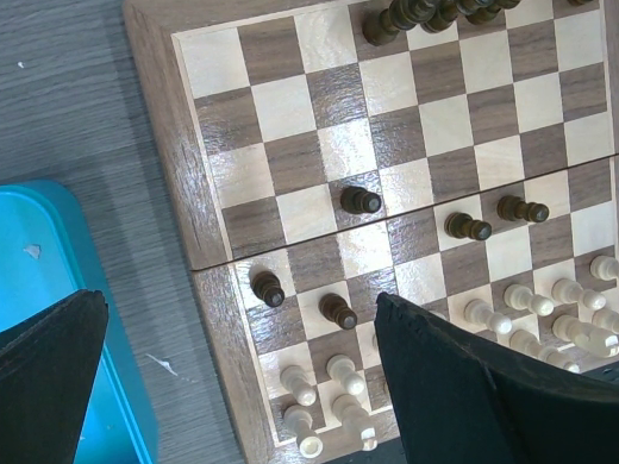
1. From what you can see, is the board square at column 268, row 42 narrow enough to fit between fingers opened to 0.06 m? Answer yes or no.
Yes.
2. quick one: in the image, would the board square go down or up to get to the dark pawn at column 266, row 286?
Down.
